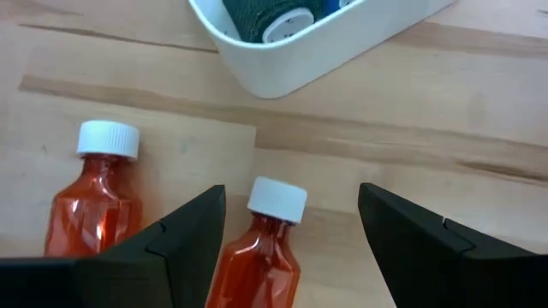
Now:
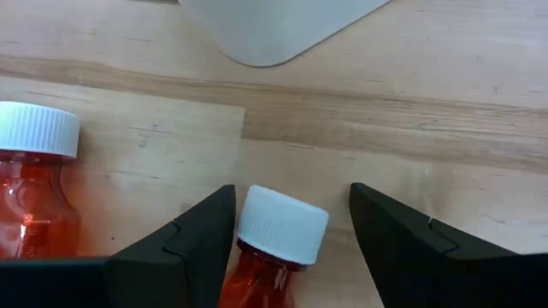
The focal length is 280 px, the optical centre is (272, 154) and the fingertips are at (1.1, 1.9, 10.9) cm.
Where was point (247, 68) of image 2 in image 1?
[258, 99]
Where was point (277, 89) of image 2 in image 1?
[279, 114]
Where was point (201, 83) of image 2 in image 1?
[225, 108]
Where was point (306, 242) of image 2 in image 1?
[294, 208]
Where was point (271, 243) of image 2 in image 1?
[271, 209]
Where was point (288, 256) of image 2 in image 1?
[283, 216]
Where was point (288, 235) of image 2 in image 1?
[282, 205]
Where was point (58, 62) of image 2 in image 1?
[121, 90]
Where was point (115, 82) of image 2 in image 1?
[163, 106]
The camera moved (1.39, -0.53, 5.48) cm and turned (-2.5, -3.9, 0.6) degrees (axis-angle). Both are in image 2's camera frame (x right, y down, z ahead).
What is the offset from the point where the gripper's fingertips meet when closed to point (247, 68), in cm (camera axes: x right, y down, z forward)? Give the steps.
In image 1: (258, 99)
Lens distortion: small
Corrected for the turn = (258, 99) rotated by (2.5, 3.9, -0.6) degrees = (276, 86)
Shift in x = 276 − 247 = 29 px
Pixels from centre = 276 − 272 = 4 px
Depth = (focal length × move right − pixels from centre × move ahead) / shift = (280 × 1.39 − 4 × 5.48) / 29 = (389.2 − 21.92) / 29 = 367.28 / 29 = 12.7 cm
Right of the camera = (x − centre x) × depth / focal length = (247 − 272) × 12.7 / 280 = -1.1 cm
Down from the camera = (y − centre y) × depth / focal length = (68 − 154) × 12.7 / 280 = -3.9 cm
From the fingertips = (right, down, depth) − fingertips = (-1.1, -3.9, 12.7) − (1.1, 1.9, 10.9) = (-2.2, -5.8, 1.8) cm
Would closing now pinch that exact spot? no
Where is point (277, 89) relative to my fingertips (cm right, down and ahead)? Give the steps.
In image 1: (279, 114)
Lens distortion: small
Corrected for the turn = (279, 114) rotated by (2.5, 3.9, -0.6) degrees = (298, 101)
Shift in x = 298 − 277 = 21 px
Pixels from centre = 298 − 272 = 26 px
Depth = (focal length × move right − pixels from centre × move ahead) / shift = (280 × 1.39 − 26 × 5.48) / 21 = (389.2 − 142.48) / 21 = 246.72 / 21 = 11.7 cm
Right of the camera = (x − centre x) × depth / focal length = (277 − 272) × 11.7 / 280 = 0.2 cm
Down from the camera = (y − centre y) × depth / focal length = (89 − 154) × 11.7 / 280 = -2.7 cm
From the fingertips = (right, down, depth) − fingertips = (0.2, -2.7, 11.7) − (1.1, 1.9, 10.9) = (-0.9, -4.6, 0.8) cm
Would closing now pinch that exact spot? no
